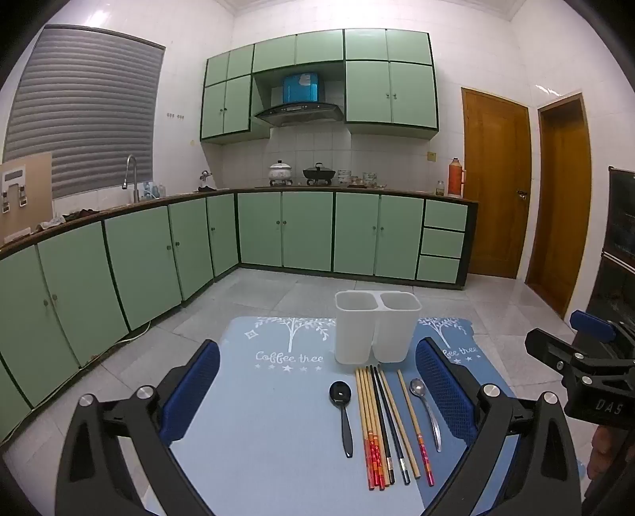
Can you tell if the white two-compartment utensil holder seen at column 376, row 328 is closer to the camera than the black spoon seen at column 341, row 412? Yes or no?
No
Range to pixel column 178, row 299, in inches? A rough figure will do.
It's about 59 inches away.
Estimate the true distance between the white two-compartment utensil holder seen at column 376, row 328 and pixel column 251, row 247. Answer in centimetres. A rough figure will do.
Around 203 centimetres, point to point.
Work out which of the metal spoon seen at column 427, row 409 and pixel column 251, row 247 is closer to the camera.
The metal spoon seen at column 427, row 409 is in front.
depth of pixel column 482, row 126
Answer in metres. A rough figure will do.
Depth: 1.75 metres.
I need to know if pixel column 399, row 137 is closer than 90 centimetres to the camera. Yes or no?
No
